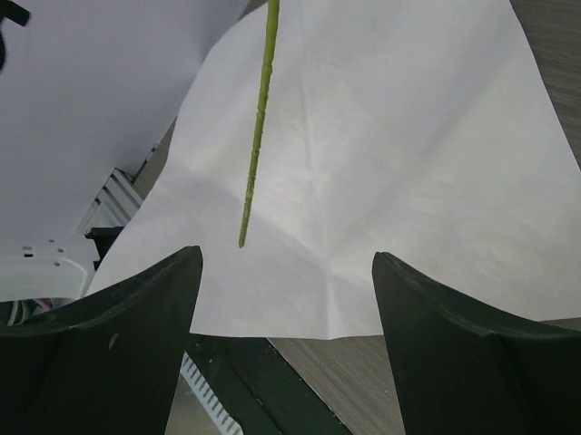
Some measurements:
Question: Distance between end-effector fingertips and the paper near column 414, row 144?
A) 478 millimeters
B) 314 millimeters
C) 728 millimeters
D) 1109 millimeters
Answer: B) 314 millimeters

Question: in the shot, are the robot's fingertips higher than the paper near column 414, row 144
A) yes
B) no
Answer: B) no

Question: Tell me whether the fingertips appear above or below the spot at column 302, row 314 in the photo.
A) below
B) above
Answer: B) above

